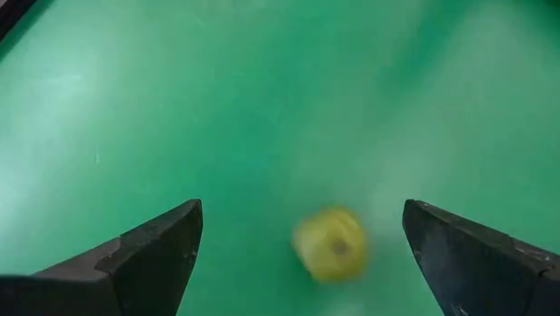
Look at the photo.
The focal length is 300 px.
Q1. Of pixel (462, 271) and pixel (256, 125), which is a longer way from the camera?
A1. pixel (256, 125)

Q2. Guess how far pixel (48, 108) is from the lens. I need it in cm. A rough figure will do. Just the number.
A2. 25

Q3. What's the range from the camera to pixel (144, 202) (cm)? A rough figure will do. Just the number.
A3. 22

